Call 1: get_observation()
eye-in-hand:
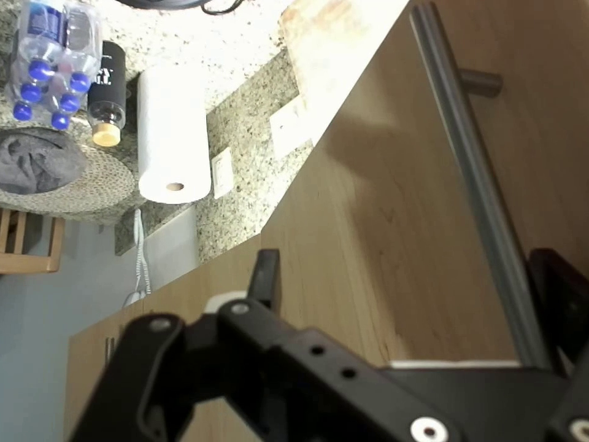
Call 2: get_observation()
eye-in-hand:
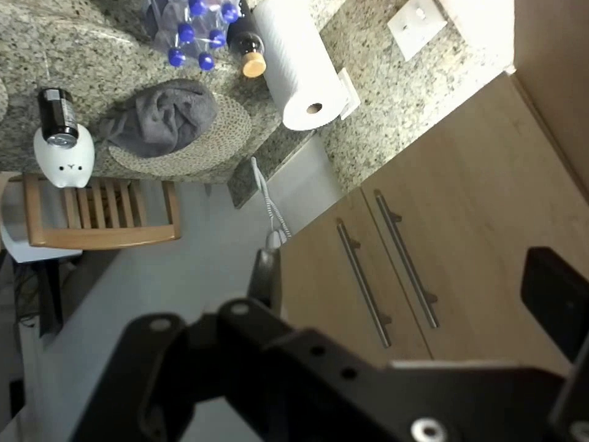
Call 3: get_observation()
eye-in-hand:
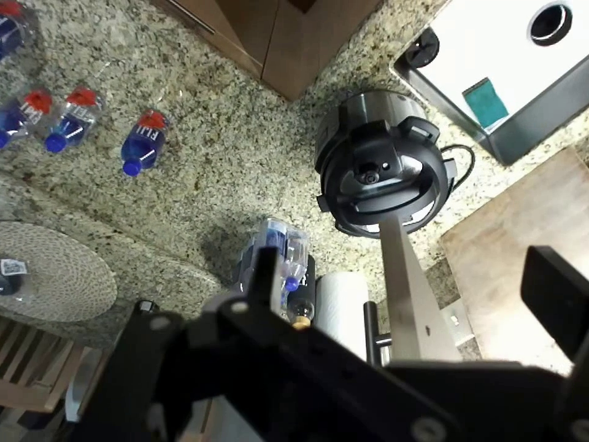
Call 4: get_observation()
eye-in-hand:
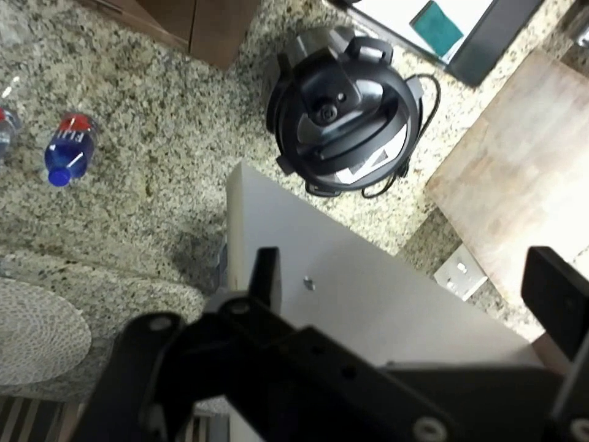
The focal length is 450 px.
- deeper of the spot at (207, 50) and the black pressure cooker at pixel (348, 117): The spot at (207, 50)
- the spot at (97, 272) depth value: 0.99 meters
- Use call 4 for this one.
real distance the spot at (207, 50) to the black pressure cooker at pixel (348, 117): 0.38 meters
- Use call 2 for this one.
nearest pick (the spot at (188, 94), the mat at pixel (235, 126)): The spot at (188, 94)
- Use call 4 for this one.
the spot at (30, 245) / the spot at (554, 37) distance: 1.17 meters
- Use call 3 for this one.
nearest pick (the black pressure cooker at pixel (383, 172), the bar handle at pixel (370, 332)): The black pressure cooker
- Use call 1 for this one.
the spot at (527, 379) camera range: 0.09 meters
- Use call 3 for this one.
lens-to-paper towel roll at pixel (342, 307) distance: 1.23 meters
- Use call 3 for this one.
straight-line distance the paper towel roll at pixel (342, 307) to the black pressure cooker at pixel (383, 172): 0.57 meters
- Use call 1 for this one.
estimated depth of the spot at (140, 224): 1.42 meters
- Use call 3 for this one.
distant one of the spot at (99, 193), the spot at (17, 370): The spot at (17, 370)
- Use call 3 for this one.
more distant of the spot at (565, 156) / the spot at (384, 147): The spot at (565, 156)
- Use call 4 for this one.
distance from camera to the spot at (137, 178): 0.99 meters
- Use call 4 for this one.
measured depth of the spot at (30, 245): 0.97 meters
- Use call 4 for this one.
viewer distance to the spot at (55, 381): 1.20 meters
